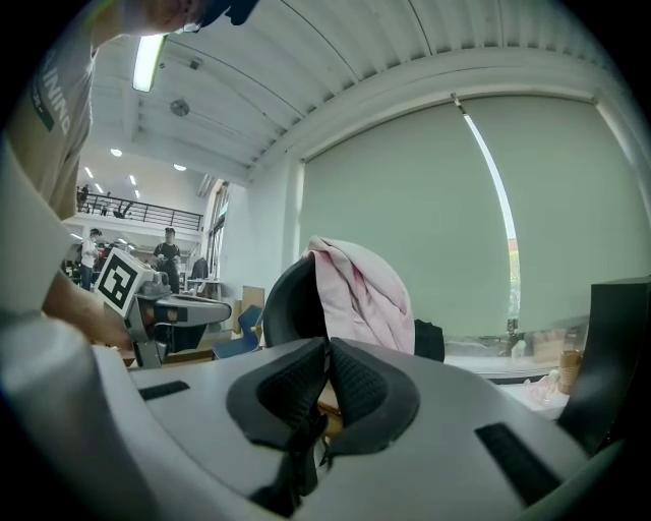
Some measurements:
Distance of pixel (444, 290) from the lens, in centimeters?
82.5
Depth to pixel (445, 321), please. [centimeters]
79.8
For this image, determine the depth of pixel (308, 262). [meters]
0.266
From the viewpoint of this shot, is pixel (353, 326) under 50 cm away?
yes
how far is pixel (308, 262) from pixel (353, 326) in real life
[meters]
0.137
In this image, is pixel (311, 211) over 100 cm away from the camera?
yes
